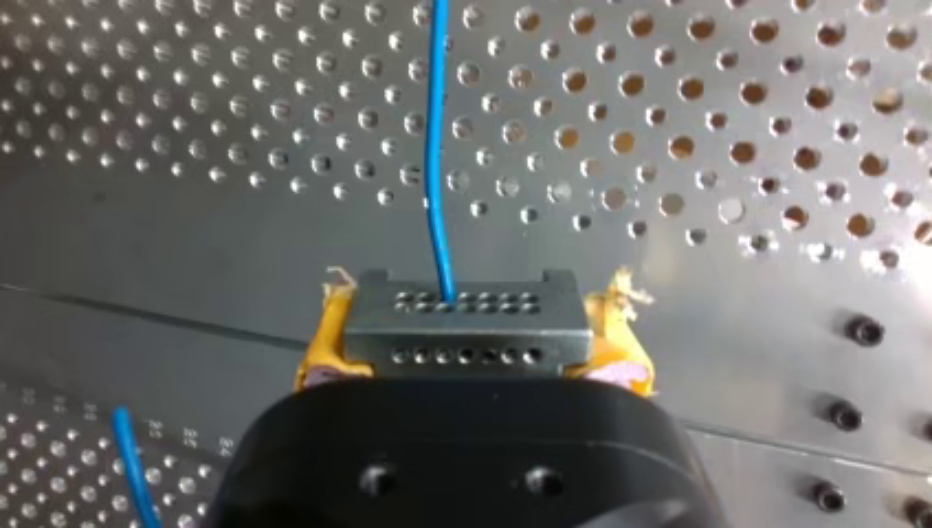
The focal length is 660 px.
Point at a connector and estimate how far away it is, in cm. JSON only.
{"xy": [462, 315], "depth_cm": 11.6}
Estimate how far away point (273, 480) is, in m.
0.073
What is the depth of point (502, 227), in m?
0.258
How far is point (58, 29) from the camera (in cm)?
30.7
